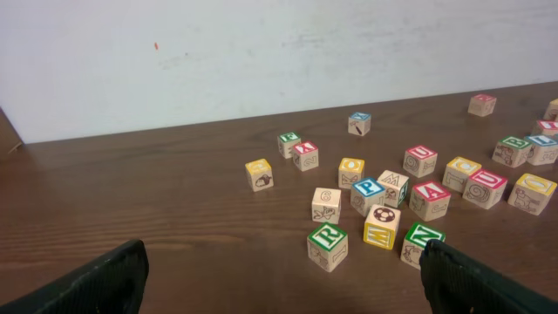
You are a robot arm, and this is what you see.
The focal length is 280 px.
| the spot at pixel [181, 148] depth (inches) | 20.6 |
| depth reading for the spot at pixel [268, 255] (inches) | 11.8 |
| the spot at pixel [33, 163] depth from viewpoint (inches) | 21.0 |
| the spot at pixel [406, 47] to the spot at pixel [268, 255] dist (inches) | 19.6 |
| the spot at pixel [519, 278] camera range (inches) | 9.9 |
| direct distance the spot at pixel [259, 34]–the spot at pixel [181, 148] (inches) | 10.3 |
